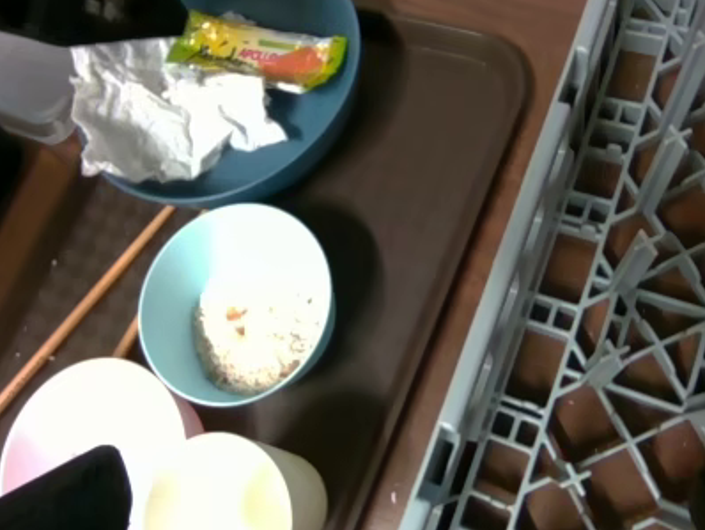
### Planning a pinch grasp: is the light blue bowl at (248, 243) narrower than the 7 centimeters finger gap?
No

